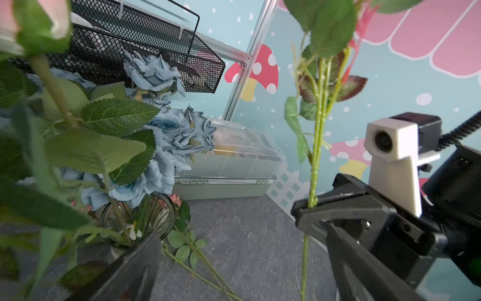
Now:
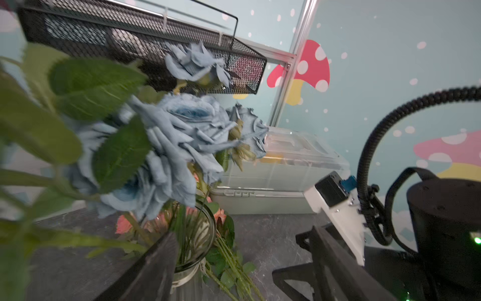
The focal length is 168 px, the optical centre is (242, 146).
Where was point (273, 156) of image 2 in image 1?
[226, 149]
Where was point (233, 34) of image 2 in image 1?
[194, 30]
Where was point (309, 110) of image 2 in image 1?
[260, 108]
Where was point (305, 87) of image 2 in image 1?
[258, 87]
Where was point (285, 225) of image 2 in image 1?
[234, 206]
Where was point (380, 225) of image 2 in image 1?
moved
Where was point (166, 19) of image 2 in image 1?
[123, 6]
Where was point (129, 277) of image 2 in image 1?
on the gripper
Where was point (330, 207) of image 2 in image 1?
moved
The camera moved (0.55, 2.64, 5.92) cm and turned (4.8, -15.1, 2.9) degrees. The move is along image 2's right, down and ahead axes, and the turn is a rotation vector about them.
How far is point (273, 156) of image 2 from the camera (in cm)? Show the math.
Same point in image 1: (226, 149)
Lens distortion: small
With the camera's turn undone = (226, 149) rotated by (-4.8, 15.1, -2.9) degrees = (271, 163)
Parallax in y = 163 - 156 = 7 px, too small to triangulate
Depth by eye ≈ 43.3 cm
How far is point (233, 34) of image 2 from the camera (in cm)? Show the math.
Same point in image 1: (194, 30)
Lens distortion: small, but non-square pixels can throw off triangulation
Depth by eye ≈ 46.6 cm
